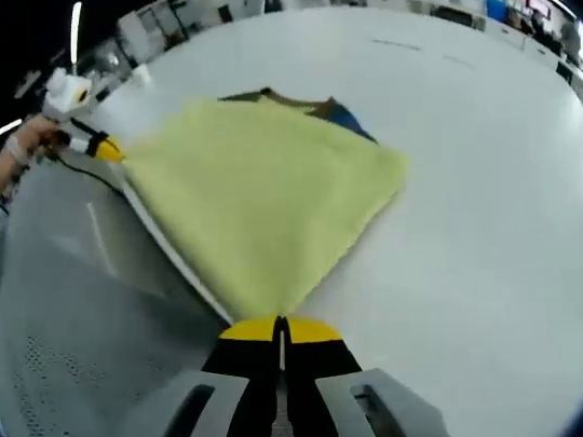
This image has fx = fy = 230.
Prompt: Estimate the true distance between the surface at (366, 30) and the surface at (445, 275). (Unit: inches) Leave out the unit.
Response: 24.9

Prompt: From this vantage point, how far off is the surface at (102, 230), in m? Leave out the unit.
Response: 0.253

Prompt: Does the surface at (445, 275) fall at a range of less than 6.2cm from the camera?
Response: Nope.

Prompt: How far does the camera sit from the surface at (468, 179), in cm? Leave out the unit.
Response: 16.2

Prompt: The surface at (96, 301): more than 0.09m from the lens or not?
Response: Yep.

